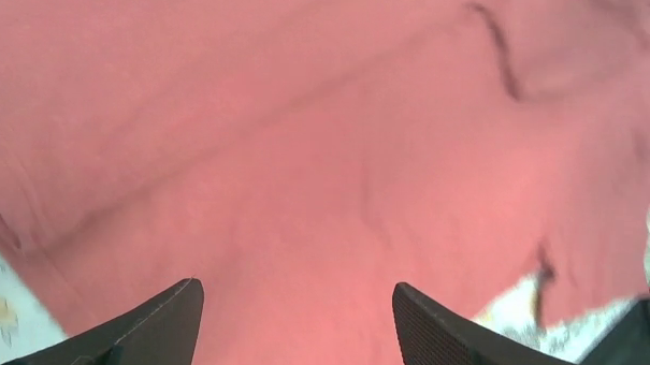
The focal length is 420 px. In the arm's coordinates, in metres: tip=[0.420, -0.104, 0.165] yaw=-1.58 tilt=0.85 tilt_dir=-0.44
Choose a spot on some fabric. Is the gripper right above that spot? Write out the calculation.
Fabric: at (372, 151)
Spot straight below the gripper: (200, 240)
Error right in the image ≈ 0.134 m
Error up in the image ≈ 0.063 m
Image right, in the arm's axes = (cos(yaw), sin(yaw)) = (cos(-1.58), sin(-1.58)) = (-0.009, -1.000)
Image up, in the arm's axes = (-sin(yaw), cos(yaw)) = (1.000, -0.009)
Move = error right × image right + error up × image up = 0.134 × (-0.009, -1.000) + 0.063 × (1.000, -0.009) = (0.062, -0.135) m
New position = tip + move = (0.420, -0.104) + (0.062, -0.135) = (0.482, -0.239) m
Distance to move = √(0.062² + (-0.135)²) = 0.149 m
Lined up (within 0.02 m)? 0.149 ≥ 0.02, so no
